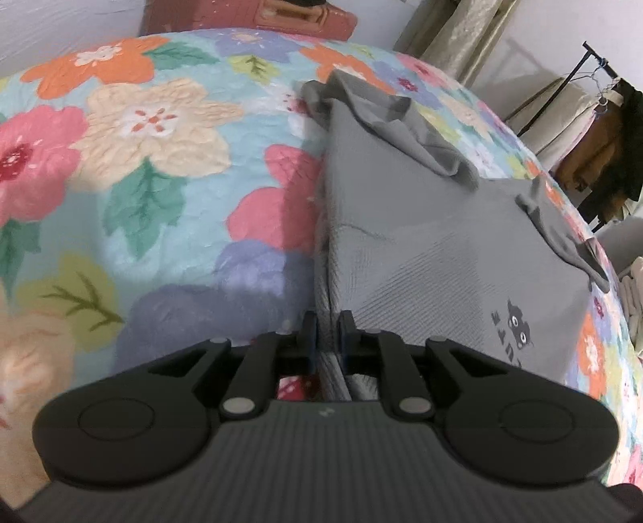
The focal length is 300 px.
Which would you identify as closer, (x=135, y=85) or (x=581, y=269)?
(x=135, y=85)

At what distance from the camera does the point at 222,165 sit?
20.9 centimetres

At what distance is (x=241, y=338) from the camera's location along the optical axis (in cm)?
15.1

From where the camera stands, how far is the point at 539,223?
1.268ft

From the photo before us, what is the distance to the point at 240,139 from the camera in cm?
23.1

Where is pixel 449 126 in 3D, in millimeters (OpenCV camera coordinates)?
(219, -218, 468)

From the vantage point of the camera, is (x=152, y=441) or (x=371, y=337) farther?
(x=371, y=337)

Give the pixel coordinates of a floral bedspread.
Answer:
(140, 160)

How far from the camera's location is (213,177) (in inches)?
7.84

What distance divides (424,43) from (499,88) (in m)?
0.45

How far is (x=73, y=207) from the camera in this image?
0.465 feet

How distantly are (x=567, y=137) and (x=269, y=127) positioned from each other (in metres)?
1.11

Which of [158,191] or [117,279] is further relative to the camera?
[158,191]

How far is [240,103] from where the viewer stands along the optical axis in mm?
258

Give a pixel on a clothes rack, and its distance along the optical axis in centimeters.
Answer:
(558, 86), 81.5 centimeters

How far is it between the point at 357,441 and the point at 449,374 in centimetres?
3.5

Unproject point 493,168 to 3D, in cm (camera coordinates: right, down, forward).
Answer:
(29.2, -14.2, 45.2)

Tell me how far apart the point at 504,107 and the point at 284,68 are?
4.496ft

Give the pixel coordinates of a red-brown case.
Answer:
(281,20)

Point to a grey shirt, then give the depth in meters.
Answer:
[422,250], 0.214 meters

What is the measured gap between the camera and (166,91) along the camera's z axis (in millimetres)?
231
